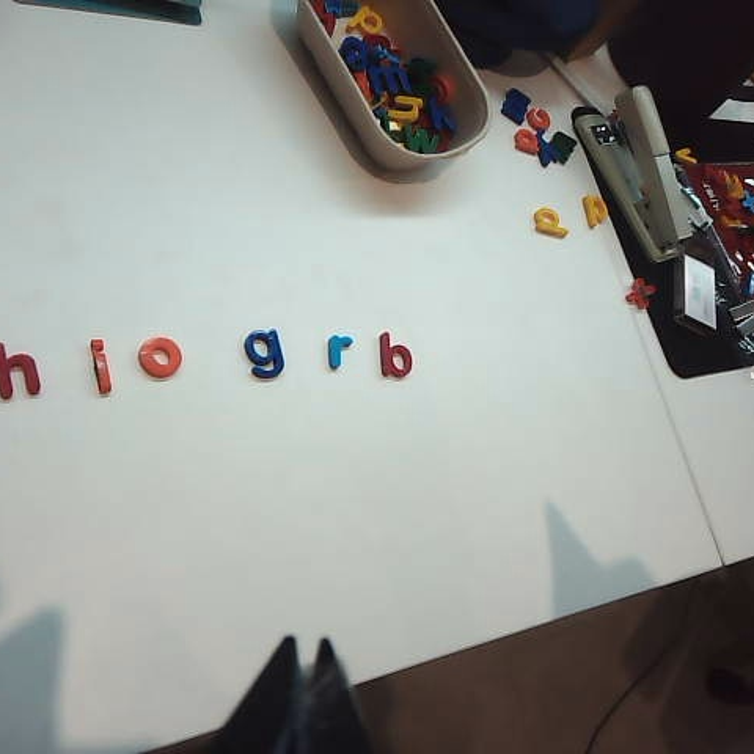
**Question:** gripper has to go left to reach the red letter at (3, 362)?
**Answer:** Yep

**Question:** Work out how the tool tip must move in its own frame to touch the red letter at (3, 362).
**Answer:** 0.198 metres to the left, 0.104 metres down, 0.283 metres forward

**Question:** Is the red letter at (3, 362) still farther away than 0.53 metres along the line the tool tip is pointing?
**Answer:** Nope

